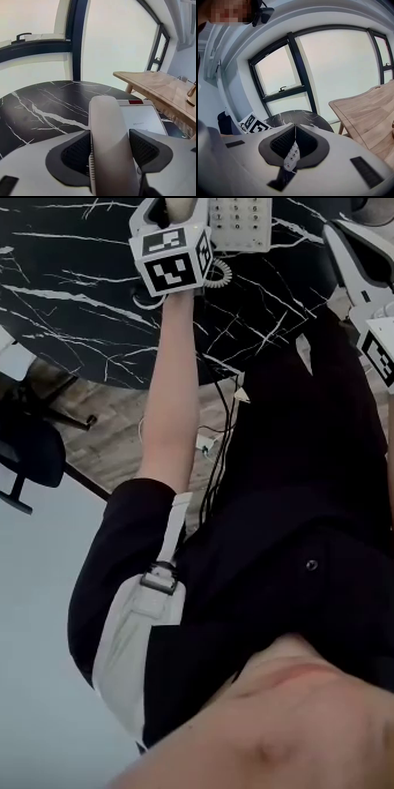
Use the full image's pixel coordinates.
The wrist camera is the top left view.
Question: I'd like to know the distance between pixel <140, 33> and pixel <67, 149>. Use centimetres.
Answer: 149.4 cm.

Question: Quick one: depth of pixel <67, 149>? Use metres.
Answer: 0.066 m.

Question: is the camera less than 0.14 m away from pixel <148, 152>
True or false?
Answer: True.

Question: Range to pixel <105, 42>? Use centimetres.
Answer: 71.6 cm.

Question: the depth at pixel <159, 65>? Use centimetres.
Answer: 177.0 cm.

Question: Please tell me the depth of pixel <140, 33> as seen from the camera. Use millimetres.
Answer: 846 mm.

